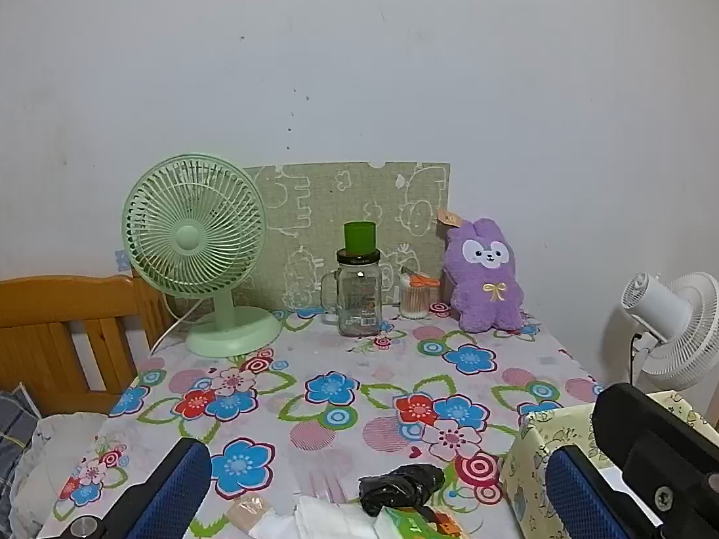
1. Based on the image, is the purple plush more than 0.3 metres across? Return a boolean.
false
2. Horizontally in the image, is the white floor fan @ [680, 327] on the left or the right of the green lid?
right
3. Which way, left or right, should the green desk fan @ [195, 248] be dragged across the image to reach the green-orange tissue pack?
right
4. Where the open yellow-green box @ [536, 478] currently is, that's where the white floor fan @ [680, 327] should go; what's the move in the camera's left/right, up/down and forward/back directions? (Unit: metres) Count right and down and forward as positive.
[-0.534, 0.119, -0.409]
5. For reaching the green-orange tissue pack, does the white floor fan @ [680, 327] go up or down in the picture?
down
6. The green-orange tissue pack is where the white floor fan @ [680, 327] needs to go. Does it have to move closer to the camera or farther from the camera?
closer
